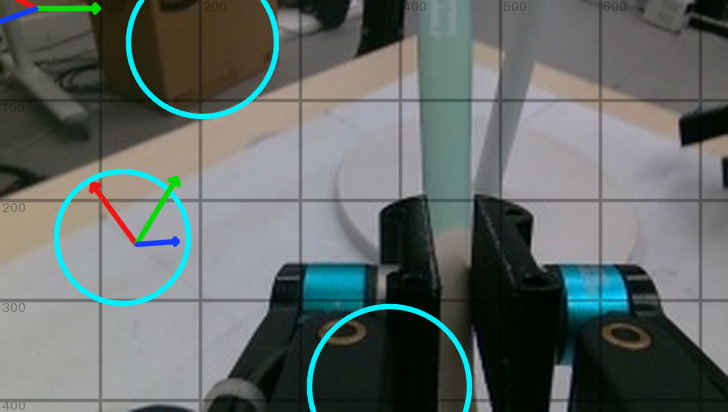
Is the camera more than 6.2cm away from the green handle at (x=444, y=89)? yes
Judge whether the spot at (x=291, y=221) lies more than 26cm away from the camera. yes
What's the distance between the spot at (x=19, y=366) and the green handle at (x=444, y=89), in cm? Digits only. 25.4
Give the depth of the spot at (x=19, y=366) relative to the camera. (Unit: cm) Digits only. 27.2
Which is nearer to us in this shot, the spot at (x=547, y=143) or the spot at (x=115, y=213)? spot at (x=115, y=213)
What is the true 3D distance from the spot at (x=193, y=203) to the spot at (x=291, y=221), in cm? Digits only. 6.7
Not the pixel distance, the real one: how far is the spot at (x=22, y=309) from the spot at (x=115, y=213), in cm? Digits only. 8.5
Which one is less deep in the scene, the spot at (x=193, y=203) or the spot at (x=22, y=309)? spot at (x=22, y=309)
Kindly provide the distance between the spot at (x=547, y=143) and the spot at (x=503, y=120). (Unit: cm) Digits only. 11.2
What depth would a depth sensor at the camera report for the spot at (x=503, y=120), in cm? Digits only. 35.2
